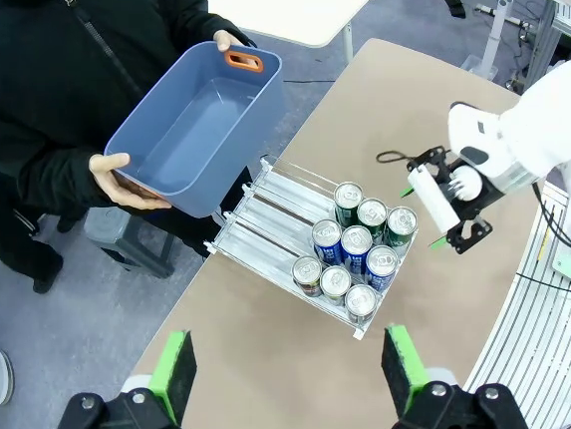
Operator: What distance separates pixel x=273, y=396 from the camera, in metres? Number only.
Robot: 0.635
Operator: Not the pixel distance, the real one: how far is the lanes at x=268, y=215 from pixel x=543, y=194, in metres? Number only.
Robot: 0.749
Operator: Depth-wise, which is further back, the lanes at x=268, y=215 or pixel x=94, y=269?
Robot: pixel x=94, y=269
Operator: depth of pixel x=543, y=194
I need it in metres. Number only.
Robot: 0.807
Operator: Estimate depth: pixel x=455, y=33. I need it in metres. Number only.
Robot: 2.113
